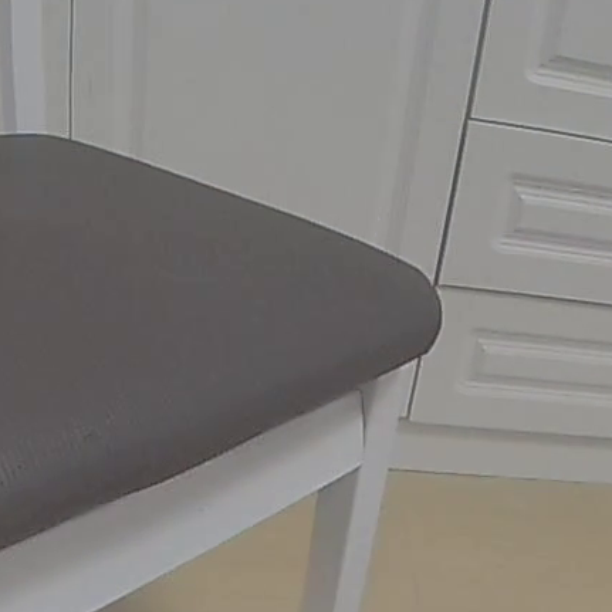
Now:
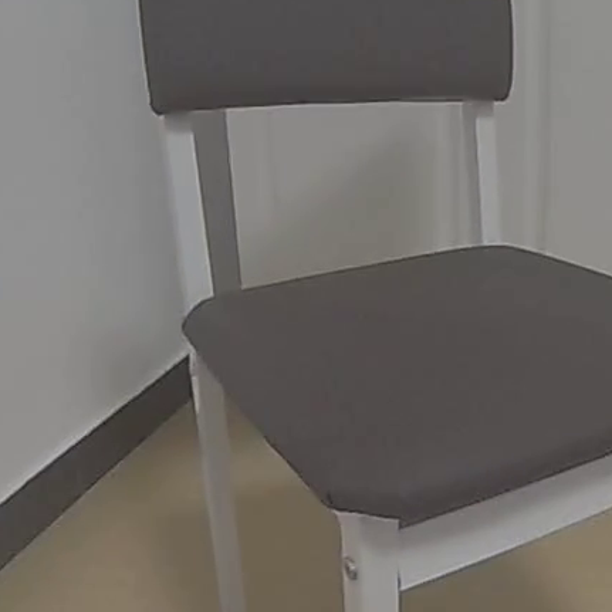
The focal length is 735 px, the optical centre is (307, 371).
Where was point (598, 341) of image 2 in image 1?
[97, 275]
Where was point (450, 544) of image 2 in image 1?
out of view
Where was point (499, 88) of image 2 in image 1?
out of view
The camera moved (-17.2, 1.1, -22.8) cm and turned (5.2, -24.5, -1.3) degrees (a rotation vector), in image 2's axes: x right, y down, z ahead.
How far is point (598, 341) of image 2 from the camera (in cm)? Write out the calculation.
In image 1: (97, 275)
Lens distortion: too large to triangulate
Depth by eye ≈ 52.1 cm
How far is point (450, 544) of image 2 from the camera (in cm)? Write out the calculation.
In image 1: out of view, so can't triangulate
Depth by eye ≈ 41.9 cm
